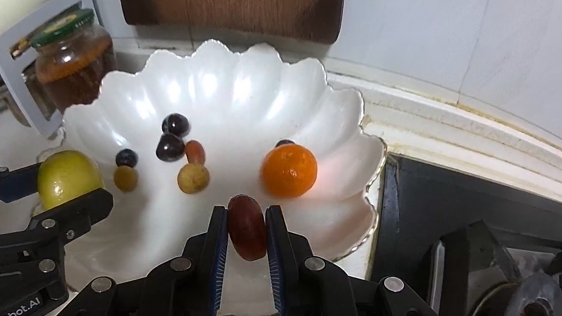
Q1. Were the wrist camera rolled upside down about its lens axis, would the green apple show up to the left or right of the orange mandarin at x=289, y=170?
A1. Right.

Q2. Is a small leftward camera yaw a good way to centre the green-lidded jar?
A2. Yes.

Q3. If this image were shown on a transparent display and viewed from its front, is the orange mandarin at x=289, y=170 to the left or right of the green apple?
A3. Right.

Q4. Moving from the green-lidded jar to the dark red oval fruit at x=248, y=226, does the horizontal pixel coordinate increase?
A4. Yes.

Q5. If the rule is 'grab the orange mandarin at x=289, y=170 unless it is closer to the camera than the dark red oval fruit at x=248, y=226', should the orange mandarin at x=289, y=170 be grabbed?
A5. Yes.

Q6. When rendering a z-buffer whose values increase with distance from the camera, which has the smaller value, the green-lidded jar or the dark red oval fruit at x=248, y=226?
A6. The dark red oval fruit.

